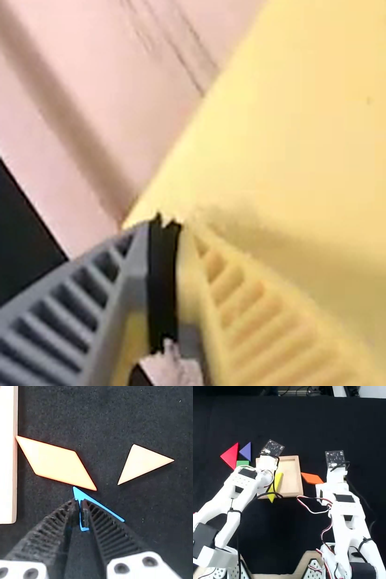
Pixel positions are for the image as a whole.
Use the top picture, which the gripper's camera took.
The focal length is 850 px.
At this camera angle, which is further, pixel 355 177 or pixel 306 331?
pixel 355 177

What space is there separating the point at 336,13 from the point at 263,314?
4.8 centimetres

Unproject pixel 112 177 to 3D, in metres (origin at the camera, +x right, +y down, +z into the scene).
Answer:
(-0.013, -0.002, 0.138)

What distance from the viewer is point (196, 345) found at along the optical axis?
0.366ft

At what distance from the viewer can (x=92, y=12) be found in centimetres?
13.3

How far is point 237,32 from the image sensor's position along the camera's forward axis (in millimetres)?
132

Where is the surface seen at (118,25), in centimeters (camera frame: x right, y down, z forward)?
(-1.2, -2.7, 13.3)

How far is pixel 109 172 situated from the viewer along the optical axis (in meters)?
0.14

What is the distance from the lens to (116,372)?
106mm

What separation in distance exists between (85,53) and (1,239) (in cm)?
3.4

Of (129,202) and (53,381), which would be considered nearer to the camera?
(53,381)

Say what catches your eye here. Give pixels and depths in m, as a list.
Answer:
- yellow triangle (329,131): 0.125 m

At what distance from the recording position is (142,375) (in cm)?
14.6

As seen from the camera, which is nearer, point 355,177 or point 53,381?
point 53,381

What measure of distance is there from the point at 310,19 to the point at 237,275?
0.04 m

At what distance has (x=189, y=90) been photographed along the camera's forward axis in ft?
0.44

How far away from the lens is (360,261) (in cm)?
12.5

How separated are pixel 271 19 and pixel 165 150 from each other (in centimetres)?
2.7
